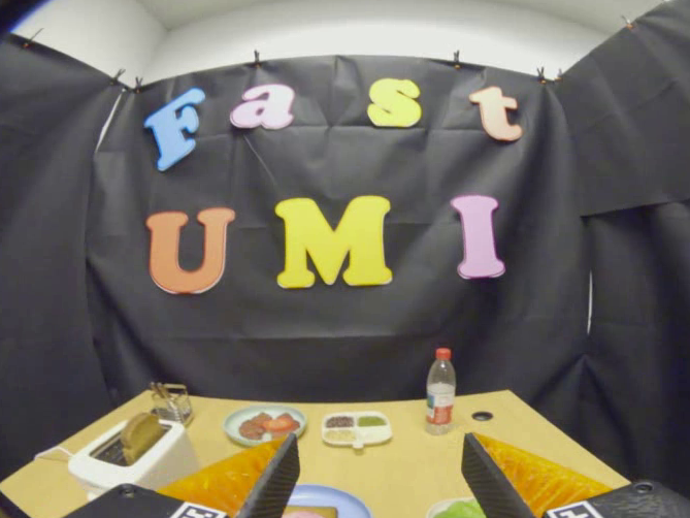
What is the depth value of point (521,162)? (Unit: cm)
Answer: About 97.5 cm.
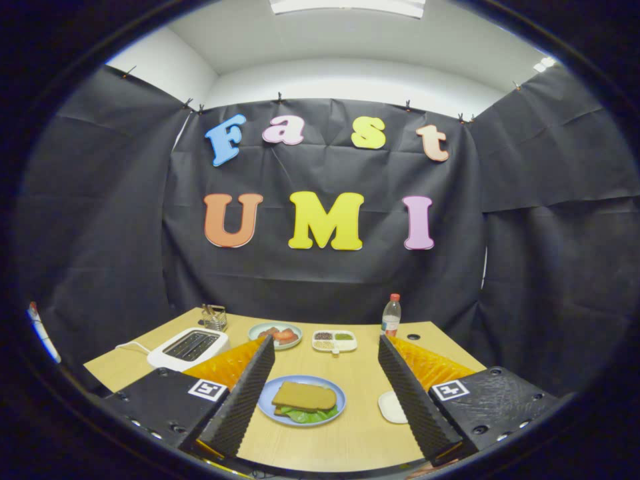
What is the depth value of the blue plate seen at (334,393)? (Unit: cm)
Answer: About 37.0 cm.
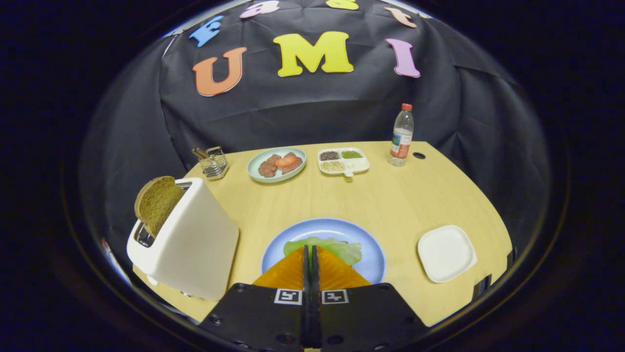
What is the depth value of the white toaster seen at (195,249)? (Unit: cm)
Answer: About 14.4 cm.
